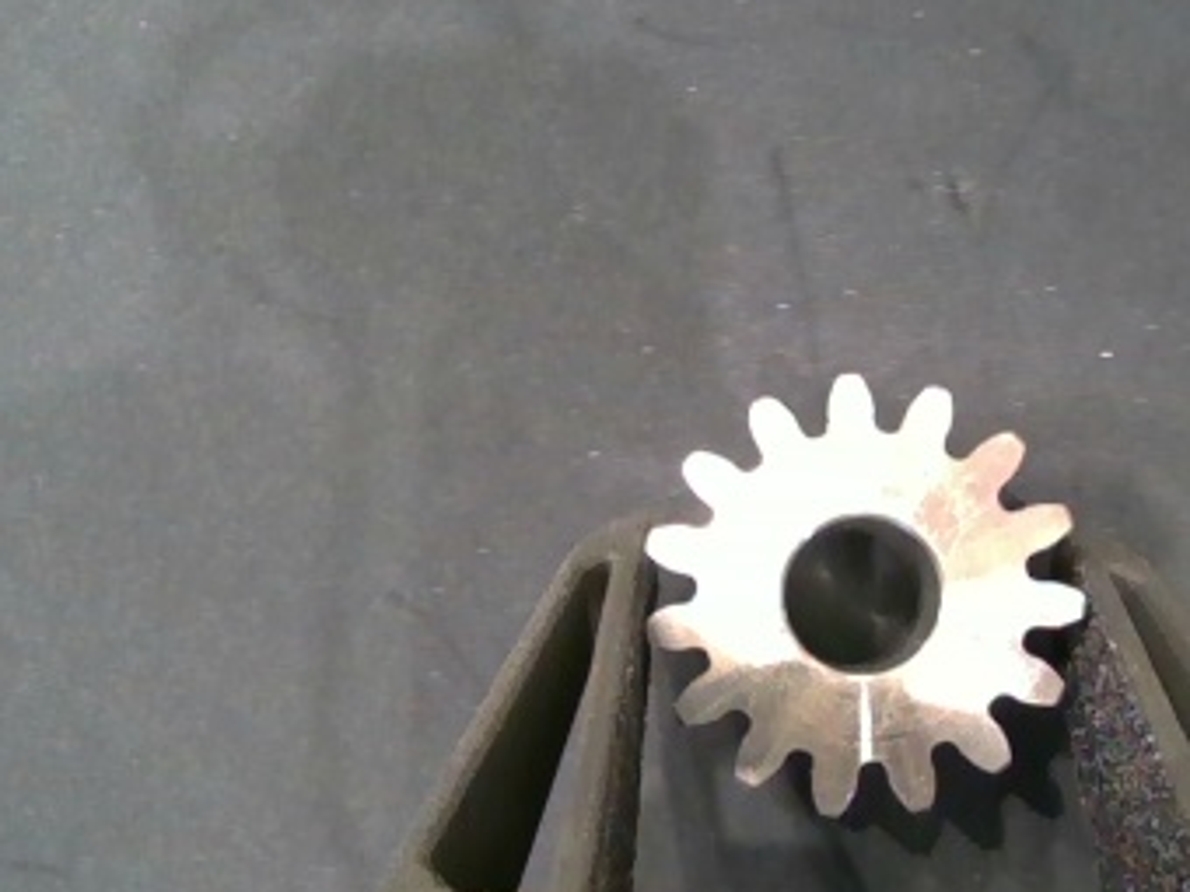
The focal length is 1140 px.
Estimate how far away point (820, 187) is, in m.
0.135
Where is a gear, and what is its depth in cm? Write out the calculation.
Pixel: (862, 613)
Opposite edges: (694, 594), (1083, 594)
Apparent span = 1083 - 694 = 389 px
Real span: about 3.8 cm
Distance = focal length * real span / apparent span = 1140 * 3.8 / 389 = 11.1 cm
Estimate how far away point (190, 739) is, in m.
0.140
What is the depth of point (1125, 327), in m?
0.133
